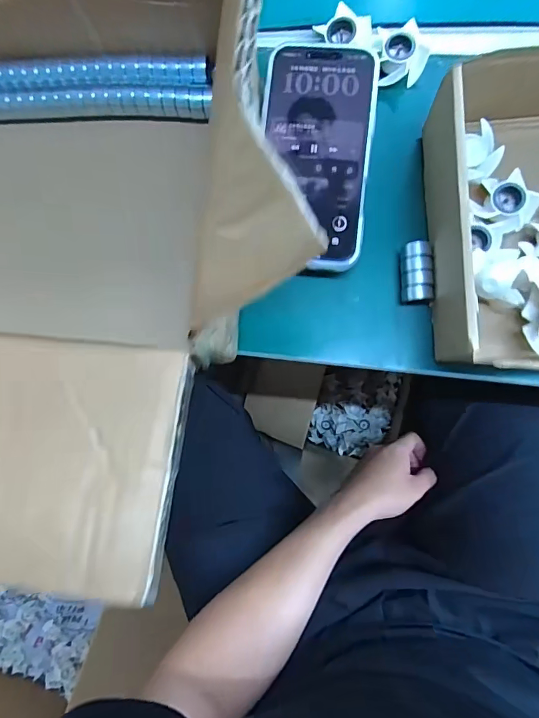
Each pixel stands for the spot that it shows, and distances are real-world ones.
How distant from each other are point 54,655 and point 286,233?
0.978 meters

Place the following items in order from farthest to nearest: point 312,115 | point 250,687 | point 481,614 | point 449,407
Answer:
point 449,407 > point 481,614 > point 250,687 > point 312,115

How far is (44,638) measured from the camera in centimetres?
79.7

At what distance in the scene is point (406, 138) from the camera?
336 mm

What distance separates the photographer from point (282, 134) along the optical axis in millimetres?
316

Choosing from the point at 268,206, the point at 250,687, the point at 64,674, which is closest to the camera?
the point at 268,206

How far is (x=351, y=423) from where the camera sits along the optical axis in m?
0.889

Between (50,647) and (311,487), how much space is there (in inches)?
22.59

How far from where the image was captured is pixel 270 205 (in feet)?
0.426

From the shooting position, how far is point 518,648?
1.330 ft

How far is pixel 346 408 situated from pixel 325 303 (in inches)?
21.98

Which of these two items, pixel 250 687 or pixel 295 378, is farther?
pixel 295 378

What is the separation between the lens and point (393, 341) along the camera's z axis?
0.331m

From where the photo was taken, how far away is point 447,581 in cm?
45.4

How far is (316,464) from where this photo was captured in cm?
84.0

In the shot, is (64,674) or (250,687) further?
(64,674)

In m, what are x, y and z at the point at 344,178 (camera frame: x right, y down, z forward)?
(0.055, -0.132, 0.310)

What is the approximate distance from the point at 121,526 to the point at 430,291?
254mm

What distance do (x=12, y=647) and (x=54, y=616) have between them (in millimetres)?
94

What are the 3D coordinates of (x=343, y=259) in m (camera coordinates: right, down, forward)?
(0.053, -0.072, 0.305)

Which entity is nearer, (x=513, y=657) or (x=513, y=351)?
(x=513, y=351)

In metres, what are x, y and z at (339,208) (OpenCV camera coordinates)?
(0.051, -0.110, 0.308)

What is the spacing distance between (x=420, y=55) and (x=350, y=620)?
0.526 m
